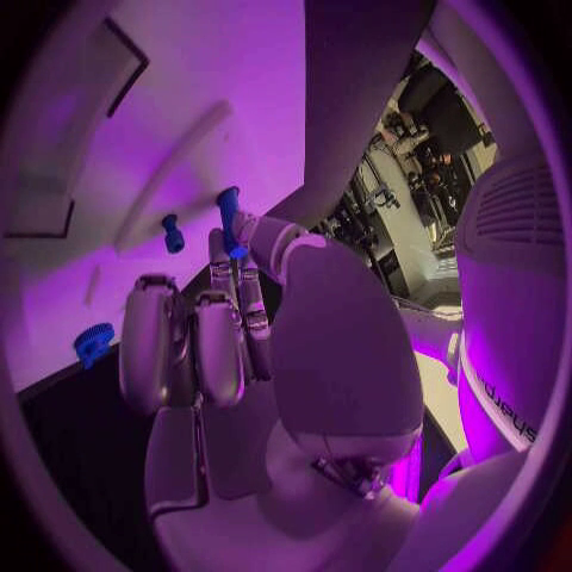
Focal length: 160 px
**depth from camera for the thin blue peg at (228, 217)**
11.6 cm.

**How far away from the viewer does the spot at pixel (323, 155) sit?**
17.8 cm.

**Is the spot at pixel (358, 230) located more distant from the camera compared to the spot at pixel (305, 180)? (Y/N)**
Y.

